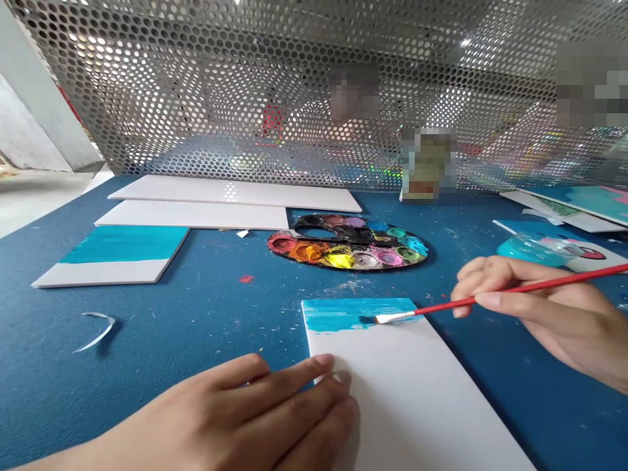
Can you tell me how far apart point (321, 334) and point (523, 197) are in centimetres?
67.4

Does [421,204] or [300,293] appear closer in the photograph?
[300,293]

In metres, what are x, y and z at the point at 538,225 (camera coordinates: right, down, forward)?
(0.447, -0.027, 0.449)

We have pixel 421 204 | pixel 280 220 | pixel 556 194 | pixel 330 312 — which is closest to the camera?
pixel 330 312

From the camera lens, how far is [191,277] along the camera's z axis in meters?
0.204

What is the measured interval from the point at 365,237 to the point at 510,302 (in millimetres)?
185

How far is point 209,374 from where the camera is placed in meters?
0.099

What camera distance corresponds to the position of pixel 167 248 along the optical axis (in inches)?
9.02

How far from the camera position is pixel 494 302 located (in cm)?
14.5

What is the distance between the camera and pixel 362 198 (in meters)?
0.456

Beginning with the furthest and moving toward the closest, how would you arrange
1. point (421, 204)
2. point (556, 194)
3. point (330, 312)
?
point (556, 194)
point (421, 204)
point (330, 312)

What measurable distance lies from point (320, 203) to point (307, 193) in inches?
2.10

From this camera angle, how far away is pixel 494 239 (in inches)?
14.75

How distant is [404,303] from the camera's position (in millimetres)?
210

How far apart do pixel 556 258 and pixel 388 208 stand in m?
0.241

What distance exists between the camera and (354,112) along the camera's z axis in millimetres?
1437

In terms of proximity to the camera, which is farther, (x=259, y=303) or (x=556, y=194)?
(x=556, y=194)

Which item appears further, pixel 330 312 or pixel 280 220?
pixel 280 220

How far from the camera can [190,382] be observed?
0.311 feet

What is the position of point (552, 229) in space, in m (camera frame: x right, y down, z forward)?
(0.459, -0.016, 0.436)

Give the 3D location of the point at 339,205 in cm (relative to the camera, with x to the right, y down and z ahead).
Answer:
(4.5, -7.2, 38.9)

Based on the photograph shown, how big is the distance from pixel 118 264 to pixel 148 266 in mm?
28

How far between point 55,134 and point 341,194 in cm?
271.6
